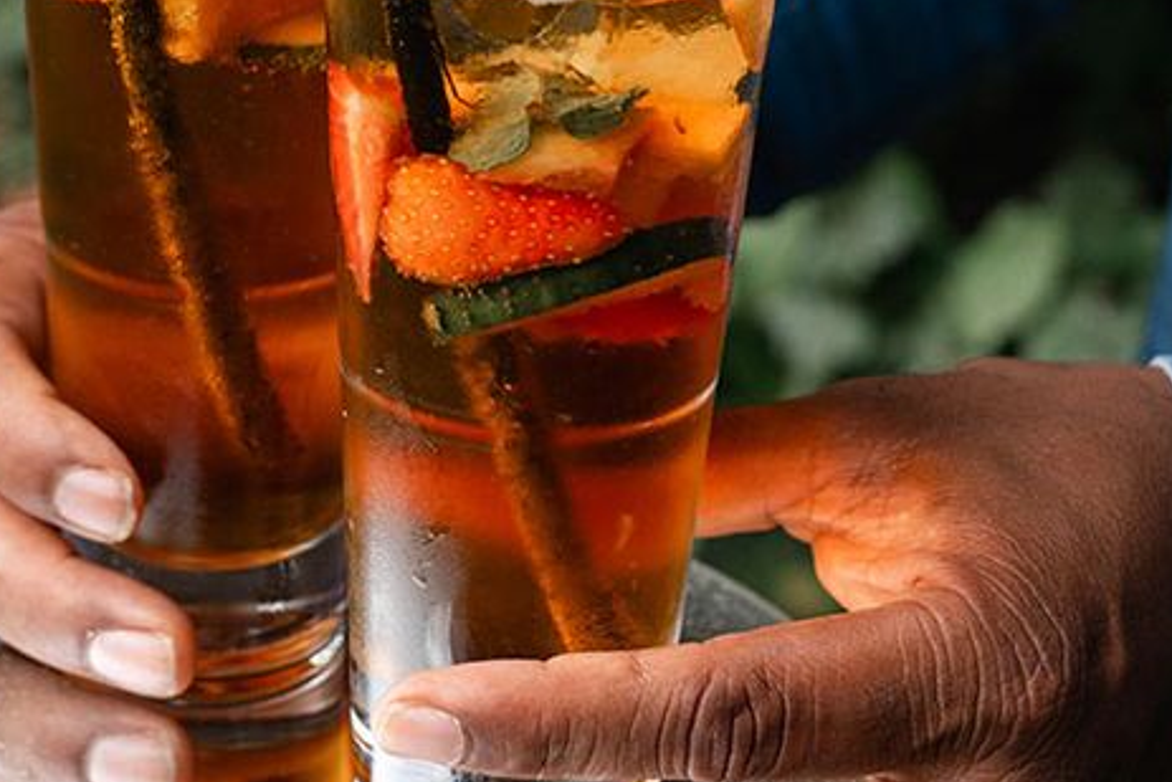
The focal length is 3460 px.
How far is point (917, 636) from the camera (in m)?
0.53
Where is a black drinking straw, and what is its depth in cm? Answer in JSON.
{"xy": [423, 105], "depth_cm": 51.9}
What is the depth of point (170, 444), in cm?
59.2
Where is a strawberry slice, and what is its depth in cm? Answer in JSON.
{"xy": [487, 223], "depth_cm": 51.6}
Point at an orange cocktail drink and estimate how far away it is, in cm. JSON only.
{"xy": [535, 256], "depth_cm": 51.6}
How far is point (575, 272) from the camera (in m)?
0.52
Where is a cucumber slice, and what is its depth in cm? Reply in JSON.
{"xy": [573, 279], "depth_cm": 51.7}
